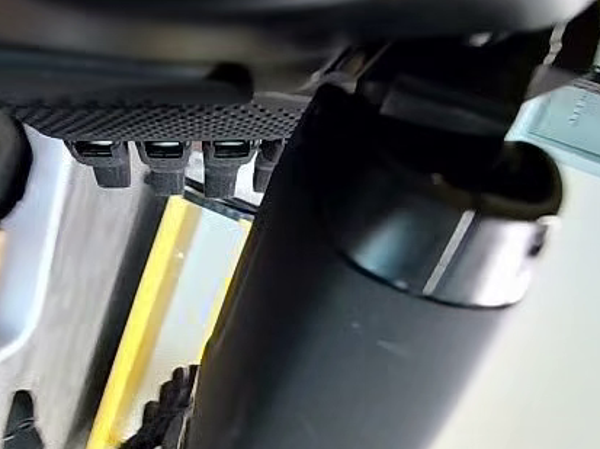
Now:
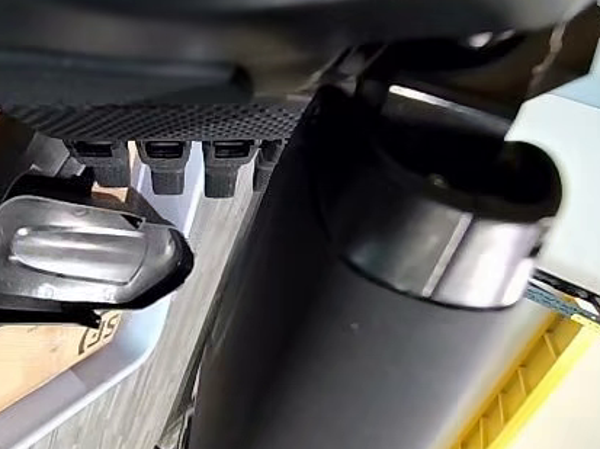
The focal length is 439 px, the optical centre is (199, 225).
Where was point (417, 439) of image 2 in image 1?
on the gripper
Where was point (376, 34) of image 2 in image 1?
on the gripper
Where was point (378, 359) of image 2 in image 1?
on the gripper
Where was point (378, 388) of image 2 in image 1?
on the gripper
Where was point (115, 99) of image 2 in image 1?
on the gripper
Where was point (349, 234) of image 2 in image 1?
on the gripper
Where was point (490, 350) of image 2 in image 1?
on the gripper
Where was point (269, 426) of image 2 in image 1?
on the gripper
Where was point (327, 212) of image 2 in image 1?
on the gripper
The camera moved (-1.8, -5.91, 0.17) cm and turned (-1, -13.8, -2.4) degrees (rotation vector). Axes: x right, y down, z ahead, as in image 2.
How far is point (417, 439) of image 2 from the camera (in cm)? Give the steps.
Match in image 1: it moves with the camera, so can't triangulate
Depth ≈ 6.7 cm
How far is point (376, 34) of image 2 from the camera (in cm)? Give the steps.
Match in image 1: it moves with the camera, so can't triangulate
Depth ≈ 4.4 cm
